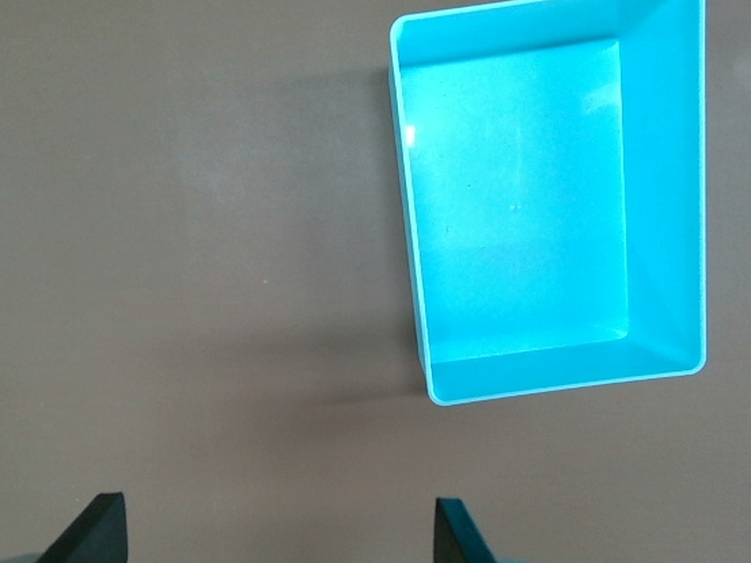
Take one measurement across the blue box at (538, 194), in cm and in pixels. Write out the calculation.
Real size ≈ 24.5 cm
Edges: (405, 209), (703, 177)
Size in pixels = √((703 - 405)² + (209 - 177)²) = 300 px
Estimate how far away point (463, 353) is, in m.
0.555
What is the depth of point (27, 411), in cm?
57.4
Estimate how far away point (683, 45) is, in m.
0.420
